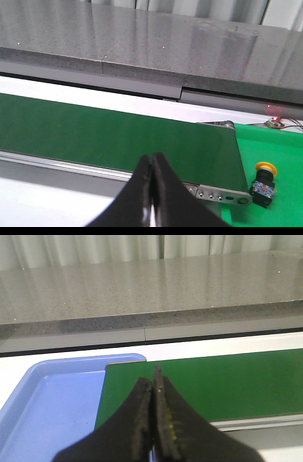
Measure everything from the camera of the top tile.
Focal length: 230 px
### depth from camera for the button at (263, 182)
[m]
The depth is 0.41 m.

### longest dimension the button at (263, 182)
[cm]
Around 8 cm long.

